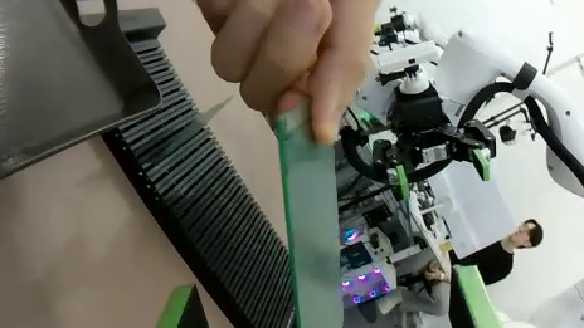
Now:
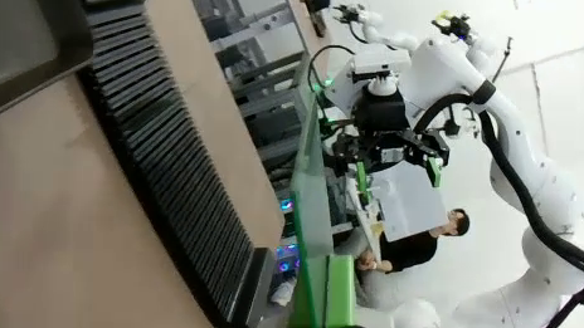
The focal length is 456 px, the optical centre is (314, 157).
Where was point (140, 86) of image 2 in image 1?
[159, 118]
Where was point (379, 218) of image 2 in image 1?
[447, 236]
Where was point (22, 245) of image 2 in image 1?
[32, 285]
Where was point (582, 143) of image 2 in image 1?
out of view
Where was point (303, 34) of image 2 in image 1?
hidden
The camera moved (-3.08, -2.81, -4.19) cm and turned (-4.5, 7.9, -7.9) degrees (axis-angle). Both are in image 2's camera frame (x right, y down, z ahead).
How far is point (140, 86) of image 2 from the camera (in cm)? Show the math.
Same point in image 1: (159, 118)
Lens distortion: too large to triangulate
Depth ≈ 52.4 cm
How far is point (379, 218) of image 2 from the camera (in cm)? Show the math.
Same point in image 1: (447, 236)
Lens distortion: small
Corrected for the turn = (447, 236) rotated by (4.5, -7.9, 7.9) degrees = (371, 210)
Parallax in x = 371 - 379 = -8 px, too small to triangulate
Depth ≈ 276.6 cm
